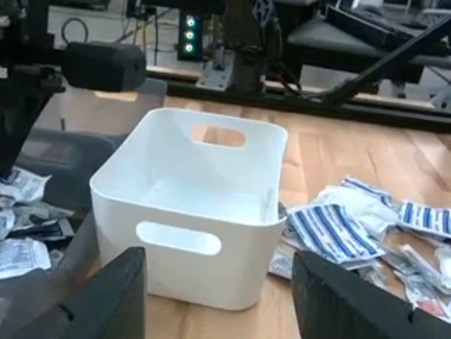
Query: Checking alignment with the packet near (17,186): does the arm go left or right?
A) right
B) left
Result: B
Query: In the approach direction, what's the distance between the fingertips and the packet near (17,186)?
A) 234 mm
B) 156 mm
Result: A
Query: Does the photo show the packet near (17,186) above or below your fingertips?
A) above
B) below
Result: A
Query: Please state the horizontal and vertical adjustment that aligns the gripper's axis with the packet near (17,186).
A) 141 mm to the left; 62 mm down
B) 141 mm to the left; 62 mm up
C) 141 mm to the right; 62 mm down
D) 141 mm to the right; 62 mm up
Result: A
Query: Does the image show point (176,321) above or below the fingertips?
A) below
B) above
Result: A
